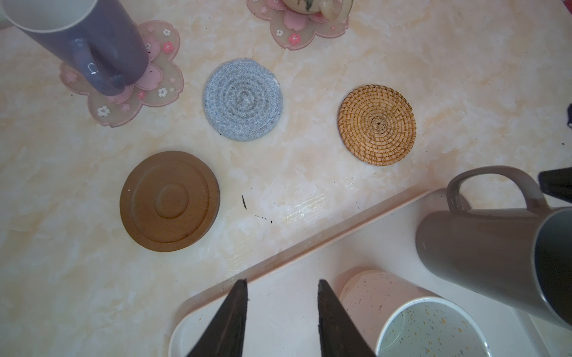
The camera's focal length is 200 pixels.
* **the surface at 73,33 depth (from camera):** 7.1 in
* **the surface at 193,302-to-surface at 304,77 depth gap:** 2.2 in
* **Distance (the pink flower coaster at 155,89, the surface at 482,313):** 19.0 in
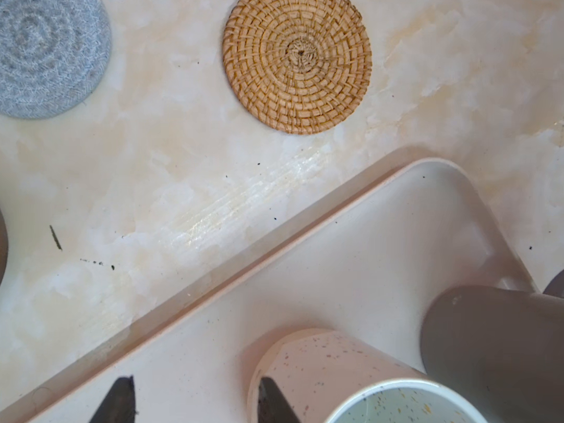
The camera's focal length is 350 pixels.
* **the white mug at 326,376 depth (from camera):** 6.5 in
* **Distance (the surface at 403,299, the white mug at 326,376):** 4.7 in
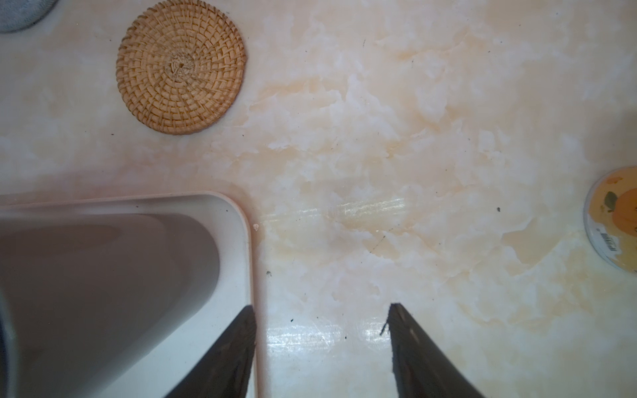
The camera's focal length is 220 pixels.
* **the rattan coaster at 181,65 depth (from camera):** 7.3 in
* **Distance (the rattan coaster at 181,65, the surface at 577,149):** 12.7 in
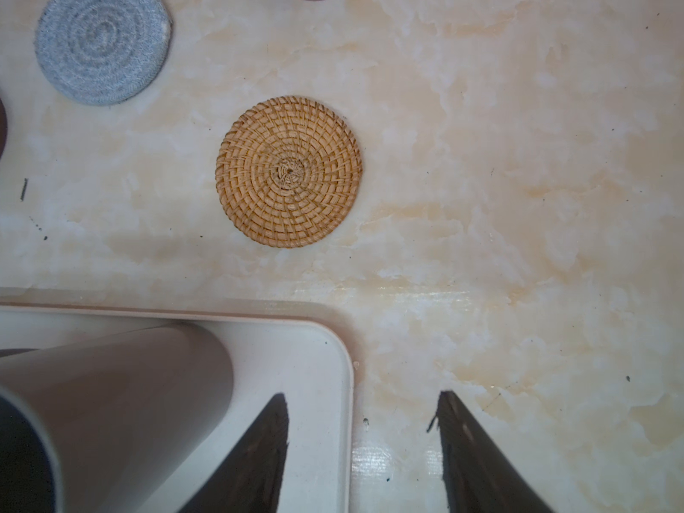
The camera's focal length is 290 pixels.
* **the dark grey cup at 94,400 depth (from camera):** 4.5 in
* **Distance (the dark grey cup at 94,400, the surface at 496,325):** 8.6 in
